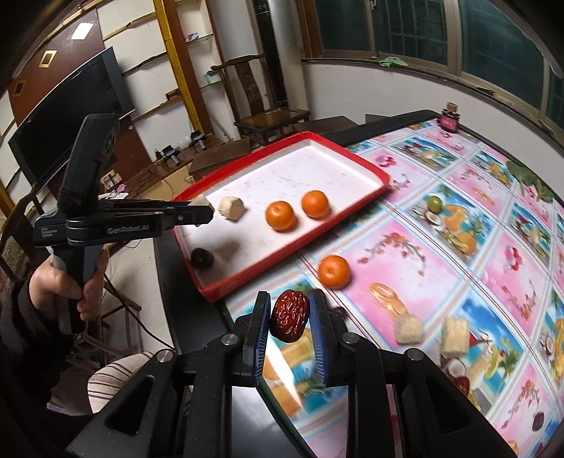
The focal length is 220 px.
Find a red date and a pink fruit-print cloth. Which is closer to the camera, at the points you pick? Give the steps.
Red date: at (290, 320), depth ~ 10.7 cm
Pink fruit-print cloth: at (458, 218), depth ~ 25.4 cm
Comparison: 10.7 < 25.4
Closer to the camera: red date
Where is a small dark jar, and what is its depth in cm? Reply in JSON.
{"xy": [448, 122], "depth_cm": 42.2}
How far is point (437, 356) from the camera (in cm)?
15.5
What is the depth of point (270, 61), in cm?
131.5
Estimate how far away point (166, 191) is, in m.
1.502
